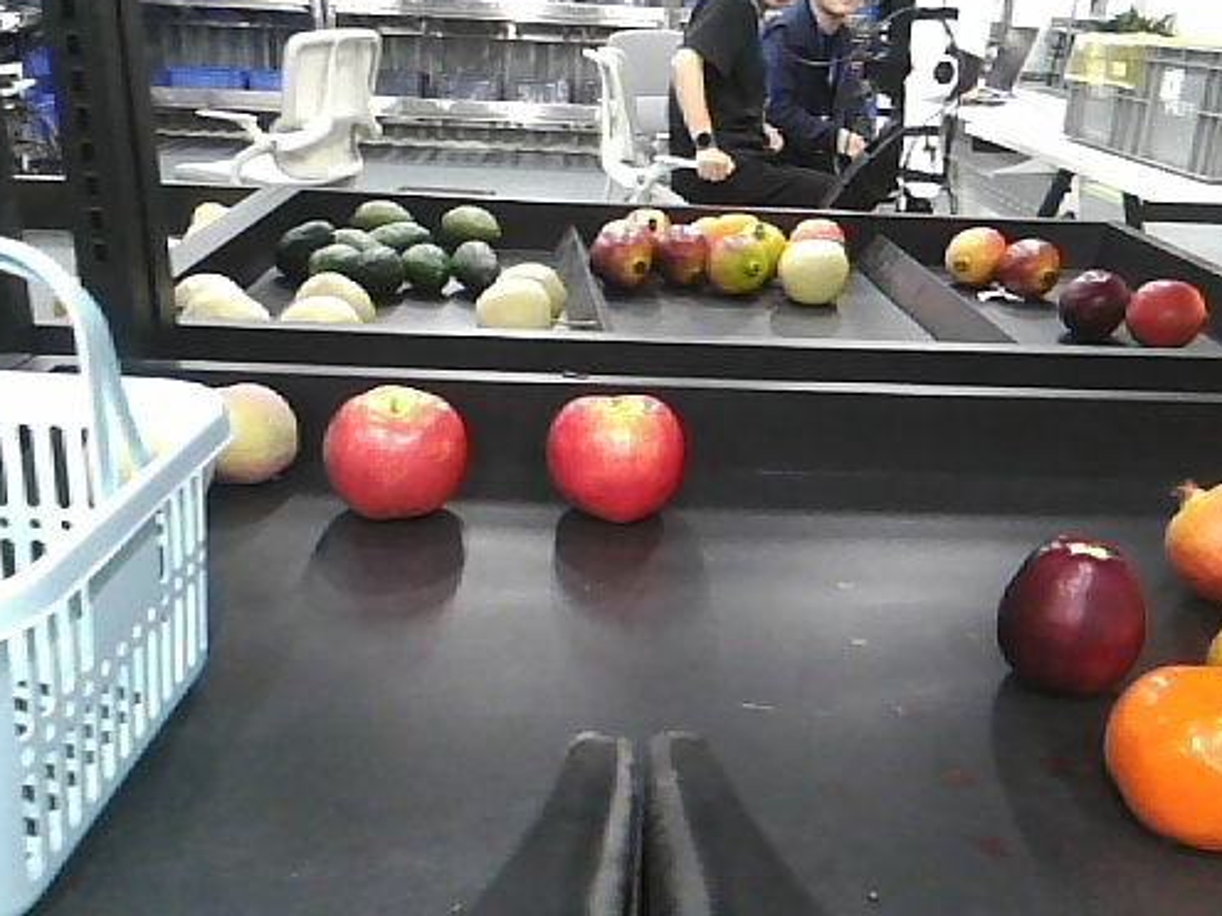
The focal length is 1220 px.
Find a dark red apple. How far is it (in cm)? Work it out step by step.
Position in the image: (1070, 620)
Endpoints: (1060, 692), (1085, 539)
Size in pixels = √((1085 - 1060)² + (692 - 539)²) = 155 px
True size ≈ 8.4 cm
Distance = focal length × true size / size in pixels = 1220 × 8.4 / 155 = 66.1 cm
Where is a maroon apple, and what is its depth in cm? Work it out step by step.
Position in the image: (1092, 302)
Endpoints: (1071, 281), (1116, 326)
Size in pixels = √((1116 - 1071)² + (326 - 281)²) = 64 px
True size ≈ 7.2 cm
Distance = focal length × true size / size in pixels = 1220 × 7.2 / 64 = 137.2 cm
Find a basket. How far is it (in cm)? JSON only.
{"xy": [38, 475], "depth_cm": 64.3}
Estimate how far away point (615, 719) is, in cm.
63.7
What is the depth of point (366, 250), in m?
1.435
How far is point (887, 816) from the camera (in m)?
0.571
